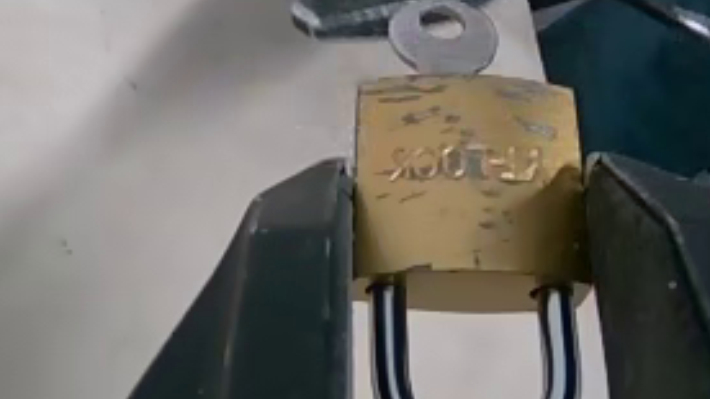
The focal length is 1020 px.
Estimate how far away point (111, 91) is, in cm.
17.4
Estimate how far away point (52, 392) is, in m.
0.138
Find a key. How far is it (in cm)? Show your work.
Location: (443, 34)
Opposite edges: (387, 36), (497, 36)
Size in the image = 497 - 387 = 110 px
Physical size ≈ 1.3 cm
Depth = focal length × physical size / size in the image = 1020 × 1.3 / 110 = 12.1 cm
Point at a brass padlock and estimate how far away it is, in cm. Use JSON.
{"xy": [466, 202], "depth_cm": 10.0}
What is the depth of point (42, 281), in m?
0.146
